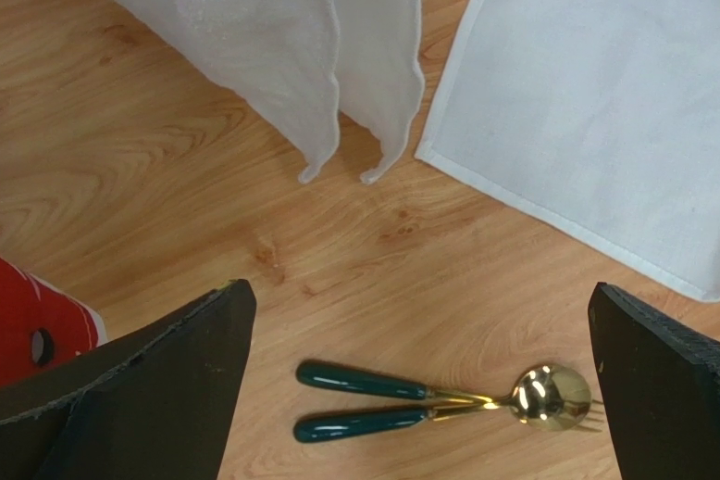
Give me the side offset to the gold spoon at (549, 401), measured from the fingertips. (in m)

About 0.080 metres to the right.

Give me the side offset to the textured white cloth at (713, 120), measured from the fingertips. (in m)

About 0.201 metres to the right.

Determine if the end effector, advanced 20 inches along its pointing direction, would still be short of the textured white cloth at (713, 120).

no

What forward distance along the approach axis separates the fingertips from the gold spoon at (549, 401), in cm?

Around 7.7 centimetres to go.

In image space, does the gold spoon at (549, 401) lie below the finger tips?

Yes.

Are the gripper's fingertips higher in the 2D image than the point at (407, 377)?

Yes.

